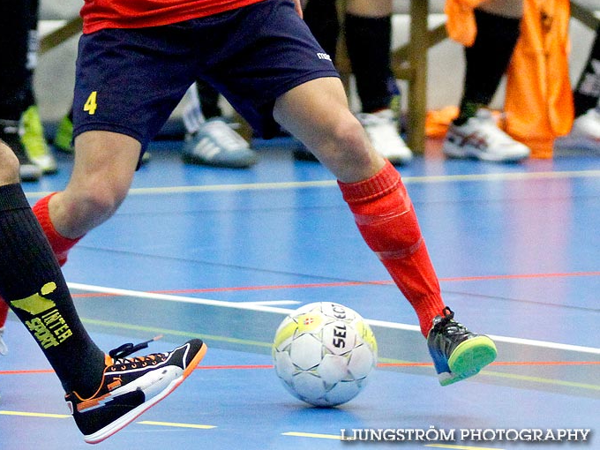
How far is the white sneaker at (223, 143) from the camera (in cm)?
1500.0
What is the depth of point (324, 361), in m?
7.28
